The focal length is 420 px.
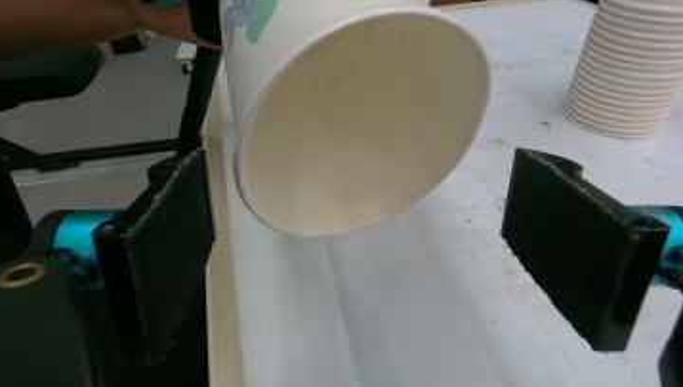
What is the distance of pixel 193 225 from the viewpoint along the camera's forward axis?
0.311 ft

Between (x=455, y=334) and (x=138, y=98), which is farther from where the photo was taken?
(x=138, y=98)

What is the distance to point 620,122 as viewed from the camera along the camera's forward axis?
31.9 centimetres

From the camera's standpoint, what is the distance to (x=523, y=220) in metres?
0.11

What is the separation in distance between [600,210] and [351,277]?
15.9 centimetres

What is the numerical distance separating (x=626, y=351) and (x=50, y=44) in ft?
1.32

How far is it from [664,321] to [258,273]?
0.20 m

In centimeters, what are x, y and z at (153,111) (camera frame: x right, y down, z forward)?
(-80.8, -35.3, 175.1)

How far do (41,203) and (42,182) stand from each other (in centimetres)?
12.1

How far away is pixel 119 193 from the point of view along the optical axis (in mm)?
1313

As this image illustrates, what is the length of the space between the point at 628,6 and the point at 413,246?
0.21 m

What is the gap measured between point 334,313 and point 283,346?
30mm

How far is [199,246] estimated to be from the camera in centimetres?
9.8

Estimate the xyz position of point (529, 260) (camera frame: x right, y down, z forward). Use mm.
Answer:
(46, 16, 104)

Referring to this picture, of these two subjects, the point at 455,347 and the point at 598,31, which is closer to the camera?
the point at 455,347

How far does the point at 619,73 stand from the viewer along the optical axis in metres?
0.30

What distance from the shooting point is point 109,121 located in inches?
66.91

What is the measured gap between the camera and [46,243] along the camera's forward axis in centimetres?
7.8

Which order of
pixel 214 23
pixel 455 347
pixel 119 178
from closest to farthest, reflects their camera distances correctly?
pixel 214 23 < pixel 455 347 < pixel 119 178

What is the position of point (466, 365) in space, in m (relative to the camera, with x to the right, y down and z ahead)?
(0.056, 0.077, 0.186)

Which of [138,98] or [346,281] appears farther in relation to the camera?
[138,98]

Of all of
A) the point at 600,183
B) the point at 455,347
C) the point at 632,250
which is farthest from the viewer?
the point at 600,183

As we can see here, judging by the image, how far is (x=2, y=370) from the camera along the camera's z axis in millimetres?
47
